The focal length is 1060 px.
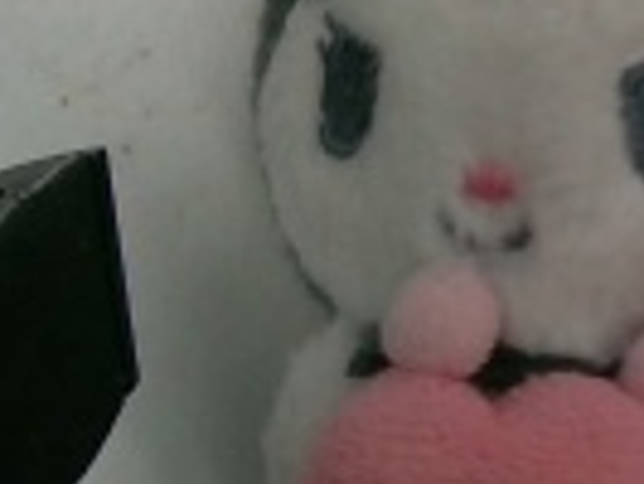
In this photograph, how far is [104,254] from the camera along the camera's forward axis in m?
0.09

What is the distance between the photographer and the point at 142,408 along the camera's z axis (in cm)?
13.7

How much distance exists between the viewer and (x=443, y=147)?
8.6 cm

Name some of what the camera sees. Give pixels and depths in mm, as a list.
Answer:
- toy [578, 123]: 81 mm

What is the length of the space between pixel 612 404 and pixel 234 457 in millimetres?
64

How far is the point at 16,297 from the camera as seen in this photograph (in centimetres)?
8.1

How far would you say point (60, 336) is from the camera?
0.286ft

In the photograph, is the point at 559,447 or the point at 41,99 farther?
the point at 41,99

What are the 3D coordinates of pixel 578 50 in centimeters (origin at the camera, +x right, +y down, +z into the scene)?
(2.0, -1.5, 8.1)

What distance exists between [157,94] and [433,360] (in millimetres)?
72

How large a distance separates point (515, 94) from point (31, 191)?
37mm

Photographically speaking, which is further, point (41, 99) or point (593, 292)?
point (41, 99)

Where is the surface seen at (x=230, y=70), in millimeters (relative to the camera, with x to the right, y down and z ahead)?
(-11, -22, 139)

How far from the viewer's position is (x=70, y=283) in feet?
0.29

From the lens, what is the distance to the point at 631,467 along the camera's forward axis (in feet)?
0.25

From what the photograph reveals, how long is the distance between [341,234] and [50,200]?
0.076 feet

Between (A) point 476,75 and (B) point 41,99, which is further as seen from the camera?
(B) point 41,99

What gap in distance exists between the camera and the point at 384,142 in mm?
89
